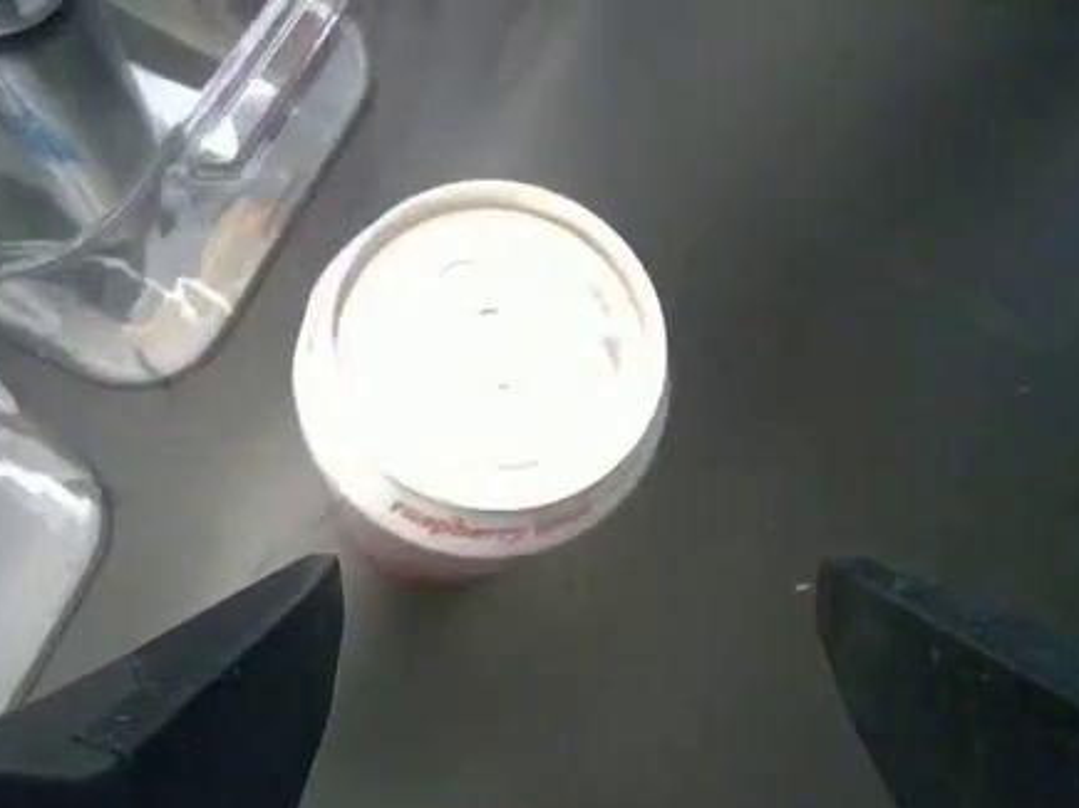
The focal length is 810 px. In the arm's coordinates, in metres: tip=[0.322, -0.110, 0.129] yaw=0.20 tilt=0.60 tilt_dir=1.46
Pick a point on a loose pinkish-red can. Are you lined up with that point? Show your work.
Loose pinkish-red can: pixel (479, 350)
Where the gripper would land if it went straight down: (453, 619)
Offset right in the picture ≈ -0.012 m, after correcting for the viewing angle (in raw pixels, the point is right of the landing spot)
Offset up in the picture ≈ 0.038 m
Picture right, in the arm's axes = (cos(yaw), sin(yaw)) = (cos(0.20), sin(0.20)) = (0.980, 0.199)
Picture up, in the arm's axes = (-sin(yaw), cos(yaw)) = (-0.199, 0.980)
Move = offset right * picture right + offset up * picture up = -0.012 * (0.980, 0.199) + 0.038 * (-0.199, 0.980) = (-0.019, 0.035) m
New position = tip + move = (0.322, -0.110) + (-0.019, 0.035) = (0.303, -0.075) m
Distance to move = sqrt((-0.019)^2 + 0.035^2) = 0.040 m
Lined up (within 0.02 m)? 0.040 >= 0.02, so no
